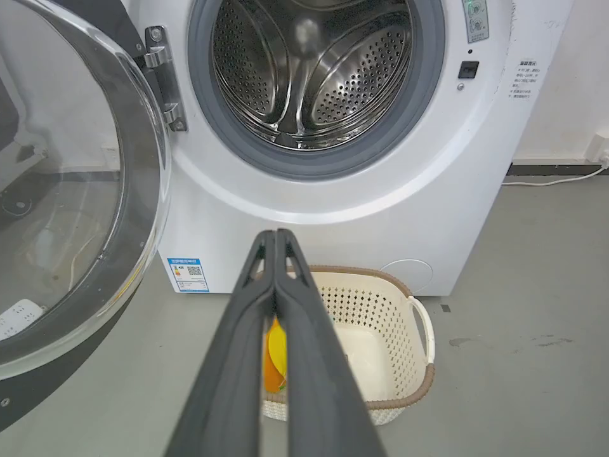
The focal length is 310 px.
Along the camera's viewing axis, the spot at pixel (407, 386) is 47.6 centimetres out.
The 3D distance between the spot at pixel (384, 360) and the spot at pixel (385, 157) comes to 37.5 centimetres.
Depth-wise, of the spot at pixel (391, 437) and the spot at pixel (603, 169), the nearer is the spot at pixel (391, 437).
The photo places the spot at pixel (385, 157) at a depth of 50.5 centimetres.
The photo places the spot at pixel (384, 360) at a depth of 58.5 centimetres.
Seen from the camera, the spot at pixel (524, 421) lies at a depth of 51.7 centimetres.
From the viewpoint of this photo, the spot at pixel (421, 193) is 52.0 centimetres away.
